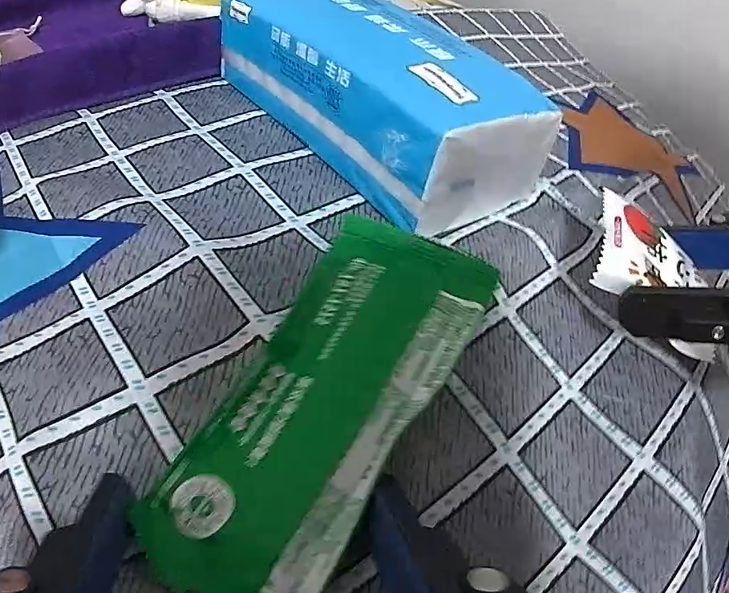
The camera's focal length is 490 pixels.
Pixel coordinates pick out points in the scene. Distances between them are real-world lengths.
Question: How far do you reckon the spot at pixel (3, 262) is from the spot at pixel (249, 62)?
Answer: 153 mm

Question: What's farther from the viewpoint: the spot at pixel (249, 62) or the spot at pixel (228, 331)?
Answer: the spot at pixel (249, 62)

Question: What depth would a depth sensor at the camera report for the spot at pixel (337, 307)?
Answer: 141 mm

